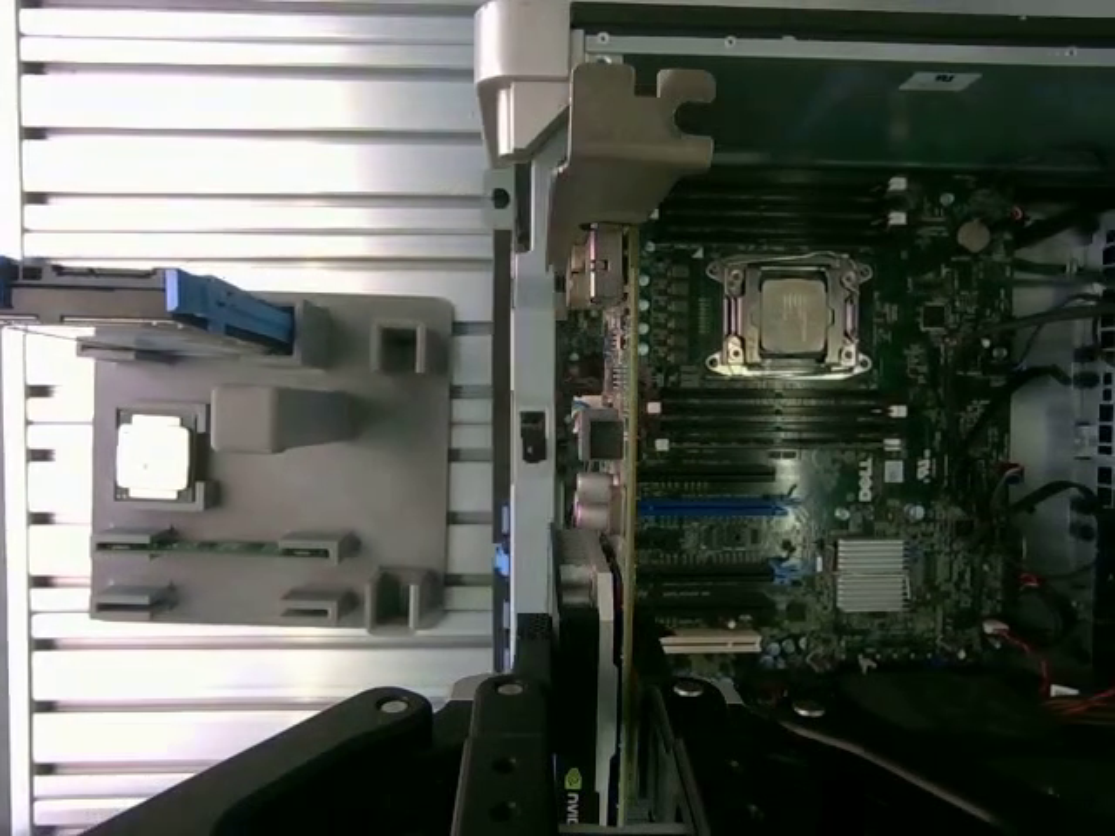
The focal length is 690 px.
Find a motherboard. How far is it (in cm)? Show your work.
Location: (788, 382)
Opposite edges: (787, 182), (792, 667)
Size in pixels = sqrt((792 - 787)^2 + (667 - 182)^2) = 485 px
True size: about 29.8 cm
Depth = focal length * true size / size in pixels = 690 * 29.8 / 485 = 42.4 cm
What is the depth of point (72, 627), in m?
0.433
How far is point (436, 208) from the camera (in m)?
0.432
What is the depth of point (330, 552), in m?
0.405
